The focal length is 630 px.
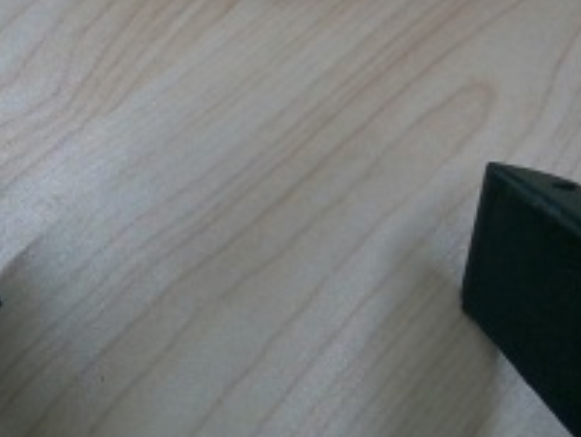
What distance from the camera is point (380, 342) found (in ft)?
0.363

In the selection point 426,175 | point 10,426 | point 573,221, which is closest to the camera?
point 573,221

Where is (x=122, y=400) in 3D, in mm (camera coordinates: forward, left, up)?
(99, 27, -30)

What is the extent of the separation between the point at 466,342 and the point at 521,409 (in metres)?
0.013

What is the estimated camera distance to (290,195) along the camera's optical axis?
119 millimetres

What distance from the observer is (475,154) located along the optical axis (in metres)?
0.130

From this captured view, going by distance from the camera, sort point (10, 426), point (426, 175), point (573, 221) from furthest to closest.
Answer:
1. point (426, 175)
2. point (10, 426)
3. point (573, 221)

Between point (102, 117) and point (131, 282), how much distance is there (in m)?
0.034

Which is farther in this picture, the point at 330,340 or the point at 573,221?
the point at 330,340

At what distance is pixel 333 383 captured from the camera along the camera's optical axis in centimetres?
10.6

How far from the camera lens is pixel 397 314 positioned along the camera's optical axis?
0.113 meters

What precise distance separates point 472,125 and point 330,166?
31 millimetres

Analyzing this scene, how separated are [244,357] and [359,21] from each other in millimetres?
77

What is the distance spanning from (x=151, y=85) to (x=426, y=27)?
61mm

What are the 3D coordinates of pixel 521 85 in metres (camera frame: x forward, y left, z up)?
(0.139, -0.047, 0.027)

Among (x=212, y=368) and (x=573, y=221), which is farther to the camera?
(x=212, y=368)

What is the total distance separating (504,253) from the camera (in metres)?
0.084

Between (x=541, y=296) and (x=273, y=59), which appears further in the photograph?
(x=273, y=59)

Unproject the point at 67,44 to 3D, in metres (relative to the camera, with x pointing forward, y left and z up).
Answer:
(0.124, 0.046, 0.036)

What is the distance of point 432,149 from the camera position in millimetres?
129

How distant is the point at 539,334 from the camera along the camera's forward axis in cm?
7.7

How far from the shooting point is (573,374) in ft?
0.236

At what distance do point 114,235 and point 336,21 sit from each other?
0.067m
